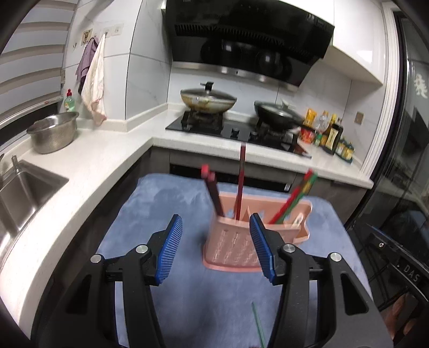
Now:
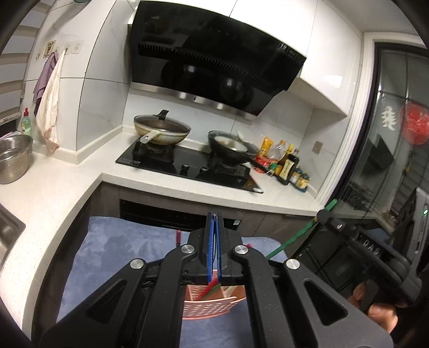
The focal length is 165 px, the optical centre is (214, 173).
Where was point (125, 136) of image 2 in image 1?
[171, 112]
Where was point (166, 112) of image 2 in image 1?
[211, 83]
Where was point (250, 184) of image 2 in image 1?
[298, 151]
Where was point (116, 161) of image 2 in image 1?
[166, 128]
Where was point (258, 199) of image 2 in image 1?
[308, 163]
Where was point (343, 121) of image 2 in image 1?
[380, 90]
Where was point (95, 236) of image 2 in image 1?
[145, 189]
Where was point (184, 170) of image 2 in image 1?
[234, 134]
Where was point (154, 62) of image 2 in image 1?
[193, 41]
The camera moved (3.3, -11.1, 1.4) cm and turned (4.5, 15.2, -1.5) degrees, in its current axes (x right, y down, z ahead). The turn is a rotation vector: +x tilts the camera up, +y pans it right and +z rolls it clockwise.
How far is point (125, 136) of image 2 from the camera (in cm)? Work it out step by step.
Same point in image 1: (171, 112)
Lens distortion: too large to triangulate
Depth by eye ≈ 97.5 cm
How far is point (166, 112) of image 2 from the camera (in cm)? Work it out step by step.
Same point in image 1: (211, 83)
Lens distortion: too large to triangulate
Depth by eye ≈ 79.3 cm
